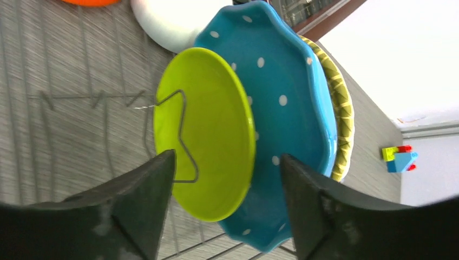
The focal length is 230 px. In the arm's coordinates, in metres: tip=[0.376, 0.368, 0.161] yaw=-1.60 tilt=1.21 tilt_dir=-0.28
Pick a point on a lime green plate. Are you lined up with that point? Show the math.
Lime green plate: at (218, 128)
Spot straight below the gripper: (180, 166)
Error right in the picture ~ 0.010 m
Error up in the picture ~ 0.026 m
Picture right, in the arm's axes = (cos(yaw), sin(yaw)) = (cos(-1.60), sin(-1.60)) = (-0.029, -1.000)
Picture up, in the arm's axes = (-sin(yaw), cos(yaw)) = (1.000, -0.029)
Move = error right * picture right + error up * picture up = 0.010 * (-0.029, -1.000) + 0.026 * (1.000, -0.029) = (0.026, -0.011) m
New position = tip + move = (0.376, 0.368) + (0.026, -0.011) = (0.402, 0.357) m
Distance to move = sqrt(0.026**2 + (-0.011)**2) = 0.028 m
Lined up (within 0.02 m)? 0.028 >= 0.02, so no
